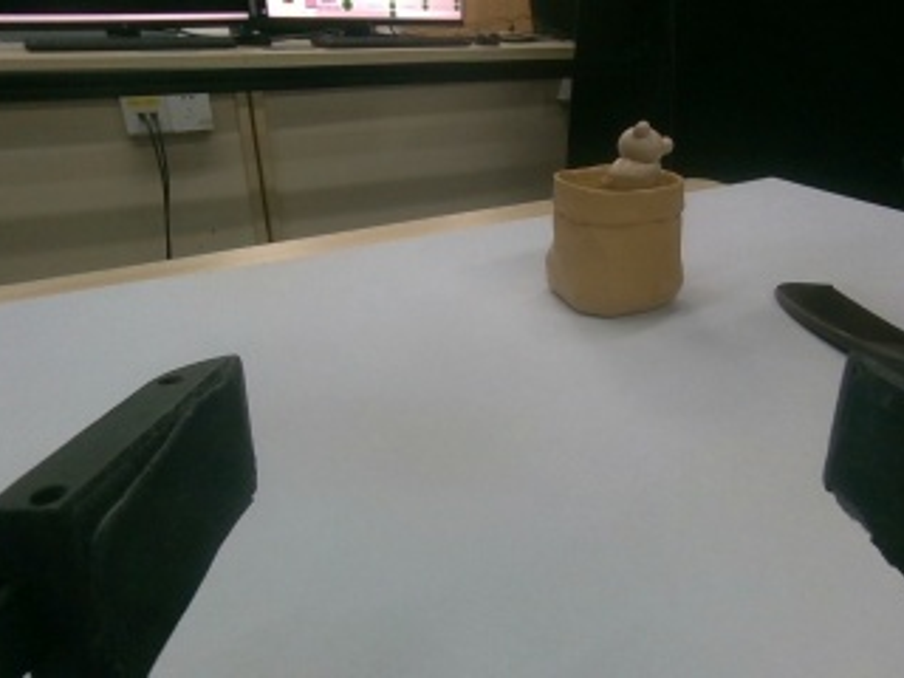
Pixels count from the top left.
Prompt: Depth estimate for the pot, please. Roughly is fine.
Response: approx. 35 centimetres

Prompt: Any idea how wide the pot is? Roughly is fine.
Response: approx. 7 centimetres

